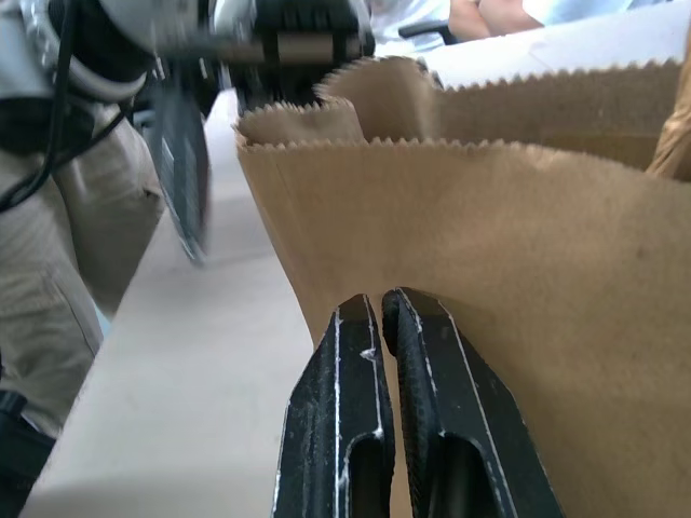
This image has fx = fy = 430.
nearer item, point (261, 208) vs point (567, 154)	point (567, 154)
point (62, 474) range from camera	192 mm
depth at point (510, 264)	87 mm
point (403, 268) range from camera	92 mm
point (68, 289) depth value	690 mm
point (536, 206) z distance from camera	79 mm
